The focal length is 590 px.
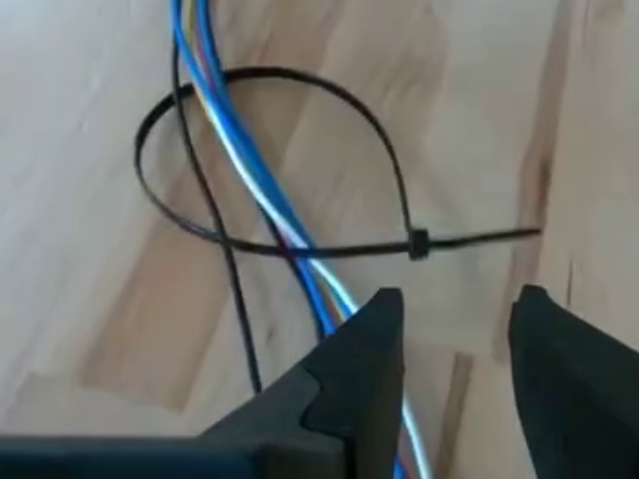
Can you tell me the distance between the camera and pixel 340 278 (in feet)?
0.579

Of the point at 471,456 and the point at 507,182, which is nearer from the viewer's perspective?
the point at 471,456

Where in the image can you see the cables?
(235, 120)

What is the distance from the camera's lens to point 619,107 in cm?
19.9

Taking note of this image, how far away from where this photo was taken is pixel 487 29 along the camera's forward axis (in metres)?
0.218

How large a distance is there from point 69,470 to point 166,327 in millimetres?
138

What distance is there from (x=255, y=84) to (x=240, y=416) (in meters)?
0.164

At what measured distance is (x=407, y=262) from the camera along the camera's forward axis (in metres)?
0.178

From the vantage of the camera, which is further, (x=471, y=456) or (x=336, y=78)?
(x=336, y=78)

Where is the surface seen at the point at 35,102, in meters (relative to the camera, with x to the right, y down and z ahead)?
(-0.095, -0.047, 0.210)

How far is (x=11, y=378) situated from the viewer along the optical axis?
16.9 cm

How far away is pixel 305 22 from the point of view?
22.3cm

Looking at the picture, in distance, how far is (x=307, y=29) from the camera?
22.1cm

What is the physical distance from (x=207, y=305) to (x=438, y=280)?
0.068 meters

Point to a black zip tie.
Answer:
[289, 156]

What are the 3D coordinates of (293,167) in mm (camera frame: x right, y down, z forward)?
(-8, -24, 194)

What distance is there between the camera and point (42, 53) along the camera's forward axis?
0.723 ft

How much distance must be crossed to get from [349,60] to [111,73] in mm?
84

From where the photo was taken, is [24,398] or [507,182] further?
[507,182]
